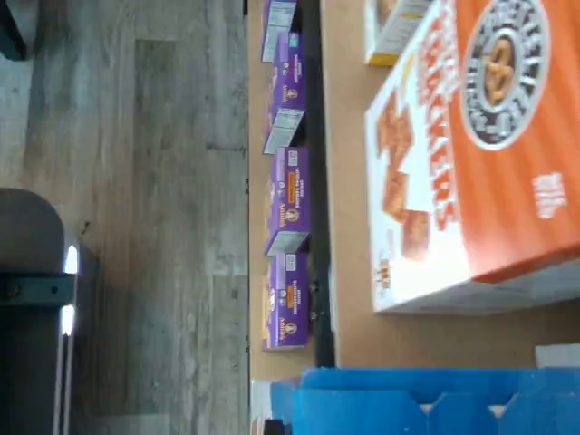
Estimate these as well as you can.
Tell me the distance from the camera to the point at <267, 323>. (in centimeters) roughly 87.9 cm
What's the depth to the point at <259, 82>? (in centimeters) roughly 111.5 cm
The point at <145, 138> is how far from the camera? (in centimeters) roughly 110.0 cm
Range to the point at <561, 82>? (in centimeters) roughly 16.5 cm
